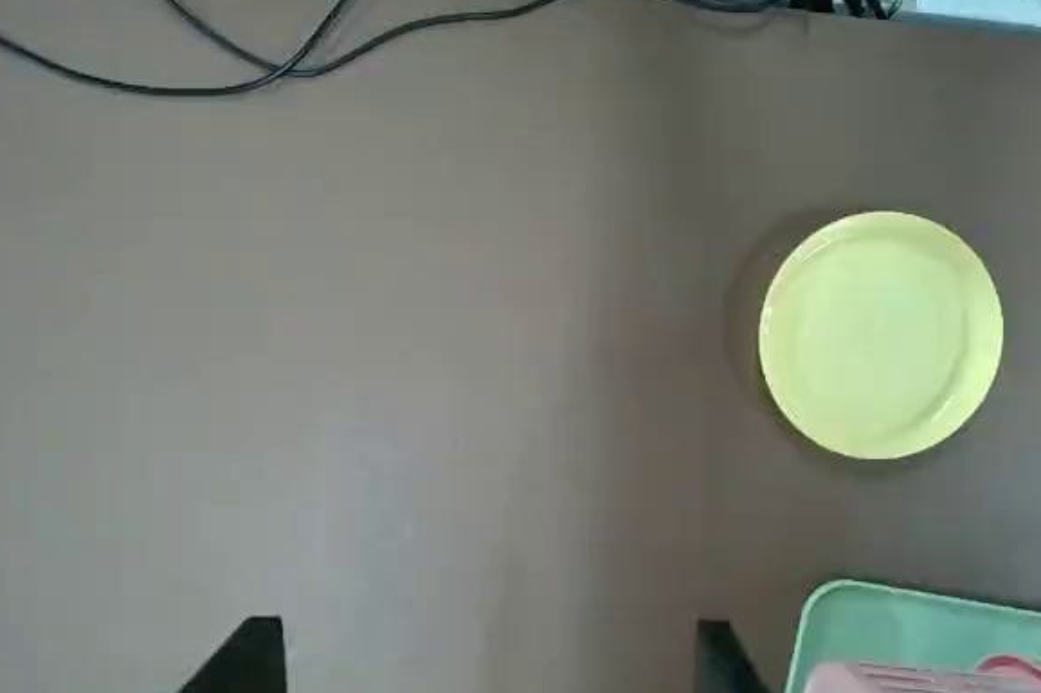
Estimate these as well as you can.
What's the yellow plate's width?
0.186m
